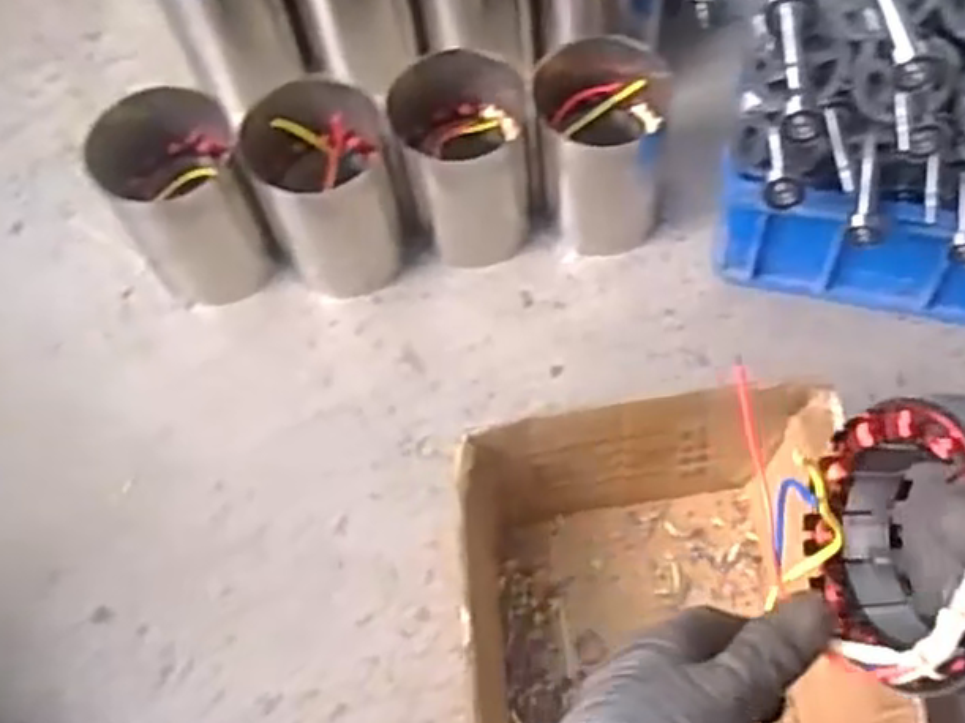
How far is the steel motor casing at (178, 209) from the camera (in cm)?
95.3
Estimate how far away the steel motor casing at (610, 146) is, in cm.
97.6
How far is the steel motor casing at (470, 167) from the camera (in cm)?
96.6
